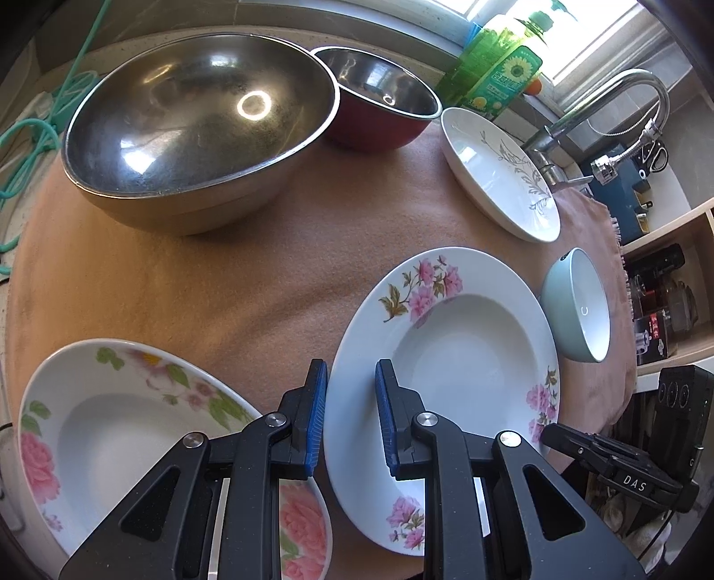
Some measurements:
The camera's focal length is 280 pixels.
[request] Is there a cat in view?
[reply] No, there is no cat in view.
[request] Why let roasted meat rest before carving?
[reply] Resting helps the meat keep its juices when it is cut.
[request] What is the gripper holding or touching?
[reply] The rim of a white floral plate.
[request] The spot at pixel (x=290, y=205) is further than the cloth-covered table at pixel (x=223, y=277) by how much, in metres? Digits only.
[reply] 0.024
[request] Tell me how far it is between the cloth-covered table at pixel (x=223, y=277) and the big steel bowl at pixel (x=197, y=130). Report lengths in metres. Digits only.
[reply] 0.088
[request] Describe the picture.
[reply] A black gripper with blue-edged fingers reaches over a plate with pink flowers, among other plates and bowls on a brownish cloth near a tap and a green pump bottle.
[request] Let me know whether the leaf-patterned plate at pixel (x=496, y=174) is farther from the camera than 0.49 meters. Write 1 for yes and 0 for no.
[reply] 0
